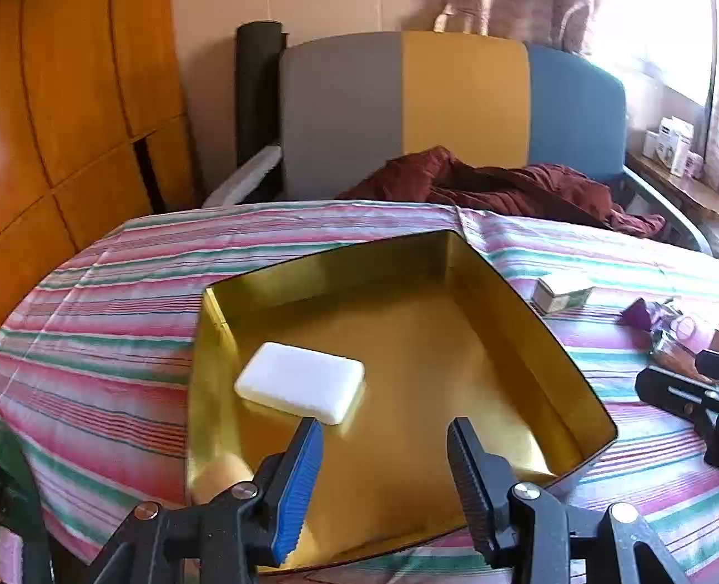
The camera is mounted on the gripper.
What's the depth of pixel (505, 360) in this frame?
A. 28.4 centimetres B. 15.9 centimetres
A.
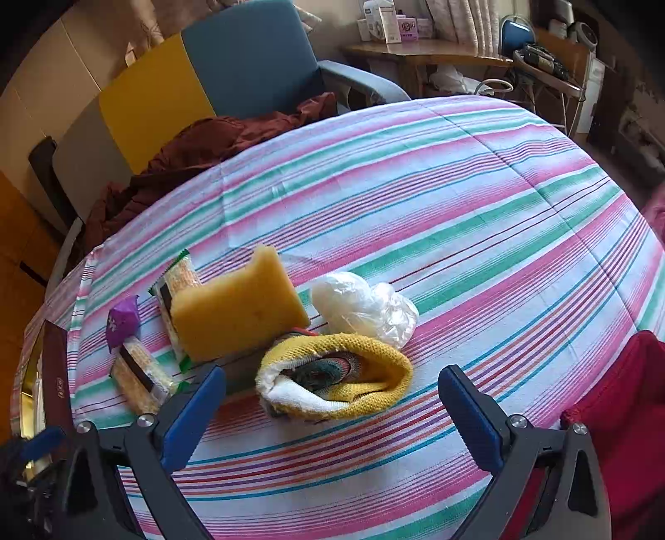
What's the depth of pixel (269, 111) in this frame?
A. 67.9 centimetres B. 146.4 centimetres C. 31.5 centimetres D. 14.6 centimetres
A.
